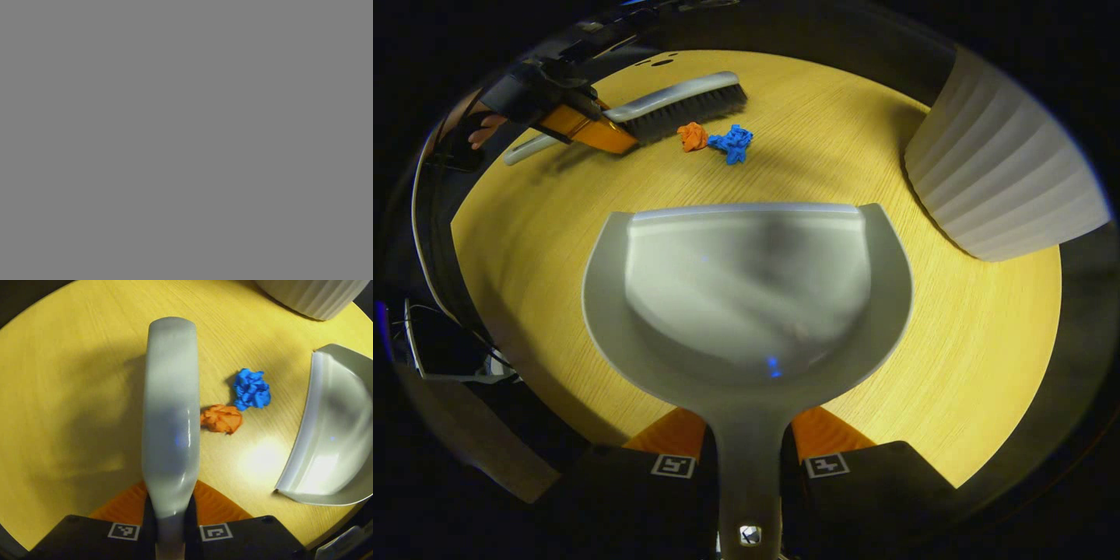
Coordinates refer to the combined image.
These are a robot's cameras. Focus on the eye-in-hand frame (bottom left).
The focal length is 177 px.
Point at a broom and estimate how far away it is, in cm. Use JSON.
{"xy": [171, 408], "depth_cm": 10.1}
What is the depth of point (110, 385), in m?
0.170
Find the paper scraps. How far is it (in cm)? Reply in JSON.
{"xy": [237, 402], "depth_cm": 15.4}
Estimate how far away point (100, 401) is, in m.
0.166
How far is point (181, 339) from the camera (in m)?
0.114
